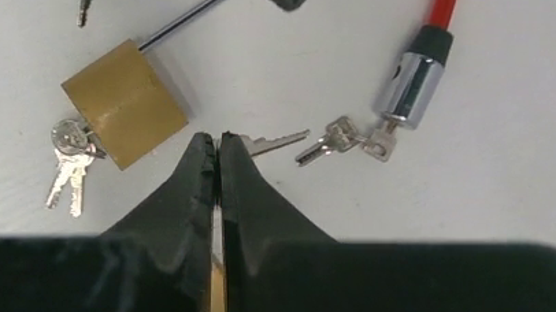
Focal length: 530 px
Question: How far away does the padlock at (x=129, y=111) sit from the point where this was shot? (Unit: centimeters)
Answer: approximately 28.4 cm

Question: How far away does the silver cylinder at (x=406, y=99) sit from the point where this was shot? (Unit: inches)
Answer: approximately 11.8 in

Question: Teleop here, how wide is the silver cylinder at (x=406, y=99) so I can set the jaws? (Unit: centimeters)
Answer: approximately 2.4 cm

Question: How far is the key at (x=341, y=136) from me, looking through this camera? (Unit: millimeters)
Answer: approximately 313 mm

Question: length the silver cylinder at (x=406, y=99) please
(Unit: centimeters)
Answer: approximately 4.1 cm

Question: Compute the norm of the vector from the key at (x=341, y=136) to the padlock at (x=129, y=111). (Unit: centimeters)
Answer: approximately 12.4 cm

